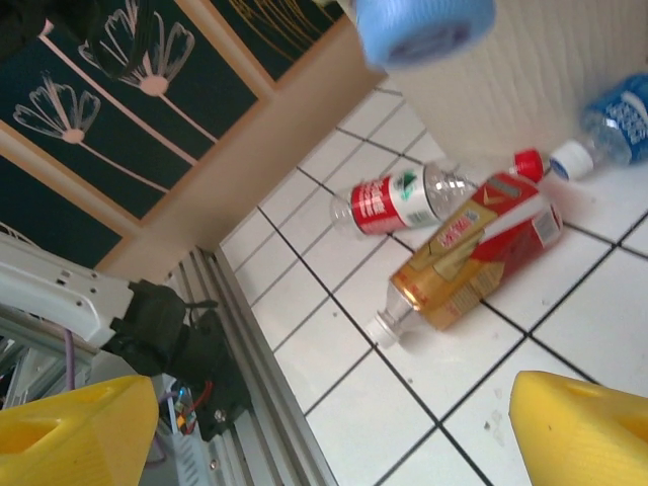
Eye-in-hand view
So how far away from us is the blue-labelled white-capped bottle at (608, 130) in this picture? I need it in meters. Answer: Roughly 0.321 meters
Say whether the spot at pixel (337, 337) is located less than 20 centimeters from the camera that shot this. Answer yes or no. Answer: No
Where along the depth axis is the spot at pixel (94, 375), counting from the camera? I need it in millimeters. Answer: Roughly 698 millimeters
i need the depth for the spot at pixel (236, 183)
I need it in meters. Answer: Roughly 0.762 meters
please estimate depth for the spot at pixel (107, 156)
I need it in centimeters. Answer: Roughly 65.2 centimeters
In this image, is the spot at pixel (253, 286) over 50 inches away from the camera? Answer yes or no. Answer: No
